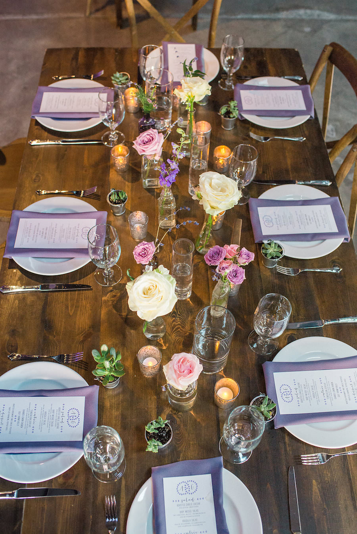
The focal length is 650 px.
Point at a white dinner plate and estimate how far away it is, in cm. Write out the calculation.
Pixel: (302, 245)
Opposite edges: (286, 185), (317, 257)
Size in the image = √((317 - 286)² + (257 - 185)²) = 78 px
Physical size ≈ 22.8 cm
Distance from the camera = focal length · physical size / size in the image = 650 · 22.8 / 78 = 190.0 cm
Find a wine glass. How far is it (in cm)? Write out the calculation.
Pixel: (104, 254)
Opposite edges: (100, 224), (109, 285)
Size in the image = √((109 - 100)² + (285 - 224)²) = 62 px
Physical size ≈ 17.0 cm
Distance from the camera = focal length · physical size / size in the image = 650 · 17.0 / 62 = 178.2 cm
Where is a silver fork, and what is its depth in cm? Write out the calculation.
Pixel: (58, 357)
Opposite edges: (7, 355), (87, 364)
Size in the image = √((87 - 7)² + (364 - 355)²) = 81 px
Physical size ≈ 20.7 cm
Distance from the camera = focal length · physical size / size in the image = 650 · 20.7 / 81 = 166.1 cm
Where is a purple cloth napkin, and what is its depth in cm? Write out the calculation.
Pixel: (48, 251)
Opposite edges: (7, 242), (105, 222)
Size in the image = √((105 - 7)² + (242 - 222)²) = 100 px
Physical size ≈ 28.3 cm
Distance from the camera = focal length · physical size / size in the image = 650 · 28.3 / 100 = 183.9 cm
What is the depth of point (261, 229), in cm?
190.0
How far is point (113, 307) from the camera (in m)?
1.75
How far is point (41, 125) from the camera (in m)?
2.17
